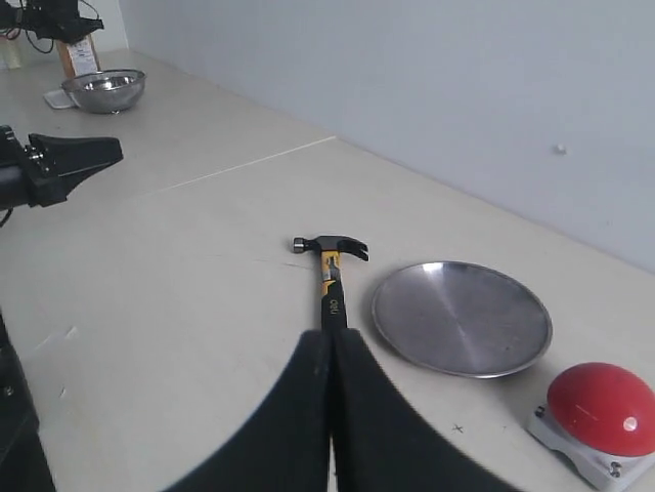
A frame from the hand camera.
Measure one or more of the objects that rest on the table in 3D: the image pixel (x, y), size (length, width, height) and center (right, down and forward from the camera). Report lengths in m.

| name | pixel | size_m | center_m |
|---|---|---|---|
| round metal plate | [470, 320] | [0.188, 0.178, 0.020] | [0.155, 0.083, 0.601] |

